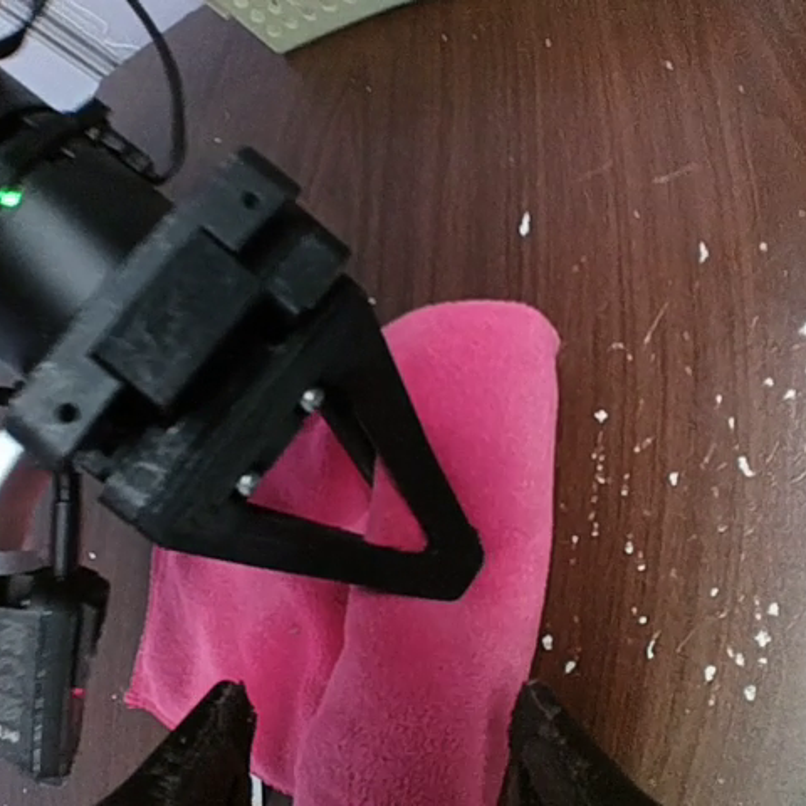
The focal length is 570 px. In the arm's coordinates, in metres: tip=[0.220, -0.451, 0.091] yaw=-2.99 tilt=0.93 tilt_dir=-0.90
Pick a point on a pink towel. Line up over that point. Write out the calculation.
Pink towel: at (382, 696)
Where the gripper would land: (486, 683)
Error right in the image ≈ -0.024 m
Error up in the image ≈ -0.003 m
Image right, in the arm's axes = (cos(yaw), sin(yaw)) = (cos(-2.99), sin(-2.99)) = (-0.989, -0.151)
Image up, in the arm's axes = (-sin(yaw), cos(yaw)) = (0.151, -0.989)
Move = error right · image right + error up · image up = -0.024 · (-0.989, -0.151) + (-0.003) · (0.151, -0.989) = (0.023, 0.007) m
Target = tip + move = (0.220, -0.451) + (0.023, 0.007) = (0.243, -0.444) m
Distance to move = √(0.023² + 0.007²) = 0.024 m
Lined up already (within 0.02 m)? 0.024 ≥ 0.02, so no
